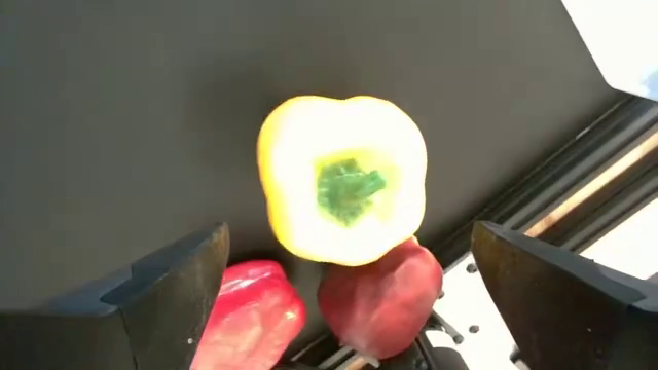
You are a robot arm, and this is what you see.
yellow bell pepper in frame:
yes
the spot at pixel (424, 305) depth (from camera):
19.7 centimeters
depth at the spot at pixel (243, 189):
21.0 centimeters
